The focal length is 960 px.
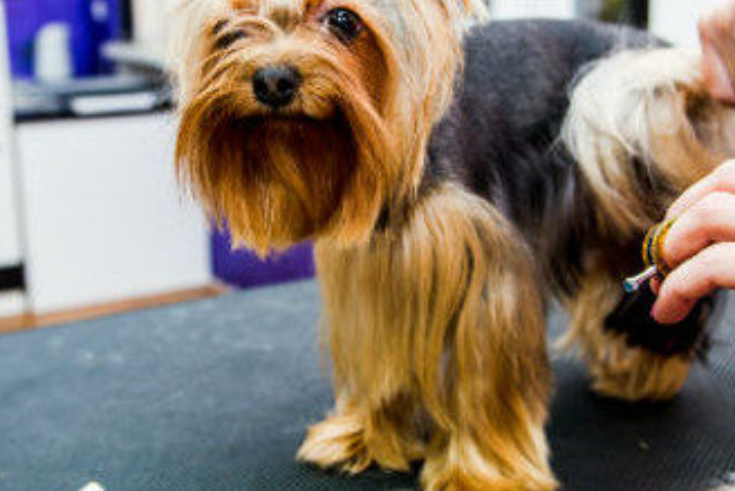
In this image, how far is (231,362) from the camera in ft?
4.54

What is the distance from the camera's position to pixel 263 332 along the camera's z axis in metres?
1.50

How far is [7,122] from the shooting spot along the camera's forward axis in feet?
11.3

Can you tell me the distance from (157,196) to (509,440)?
9.52 ft

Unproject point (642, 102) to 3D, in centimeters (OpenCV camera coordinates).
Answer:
(30, -16, 105)

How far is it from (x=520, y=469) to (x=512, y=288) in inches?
7.4

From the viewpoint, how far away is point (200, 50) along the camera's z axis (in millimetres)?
948

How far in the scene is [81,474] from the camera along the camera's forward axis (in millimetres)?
1068

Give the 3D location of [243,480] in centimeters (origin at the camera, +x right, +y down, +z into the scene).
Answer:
(-13, 25, 105)

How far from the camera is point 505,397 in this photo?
1.04 meters

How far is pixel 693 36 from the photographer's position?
1.98 m

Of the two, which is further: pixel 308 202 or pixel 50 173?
pixel 50 173

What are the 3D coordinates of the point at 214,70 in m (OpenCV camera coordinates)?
(-0.14, -0.16, 0.90)

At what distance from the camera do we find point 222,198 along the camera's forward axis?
0.98 metres

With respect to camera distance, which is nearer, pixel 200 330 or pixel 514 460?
pixel 514 460

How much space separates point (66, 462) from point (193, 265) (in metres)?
2.80

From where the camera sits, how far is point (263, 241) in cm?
102

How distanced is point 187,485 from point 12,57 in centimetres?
427

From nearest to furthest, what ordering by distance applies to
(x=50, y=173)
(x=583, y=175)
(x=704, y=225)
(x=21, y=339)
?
(x=704, y=225), (x=583, y=175), (x=21, y=339), (x=50, y=173)

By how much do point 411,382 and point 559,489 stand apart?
0.66ft

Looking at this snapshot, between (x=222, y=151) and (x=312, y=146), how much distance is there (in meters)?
0.09

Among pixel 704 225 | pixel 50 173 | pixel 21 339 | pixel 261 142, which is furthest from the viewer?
pixel 50 173

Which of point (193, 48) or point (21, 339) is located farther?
point (21, 339)
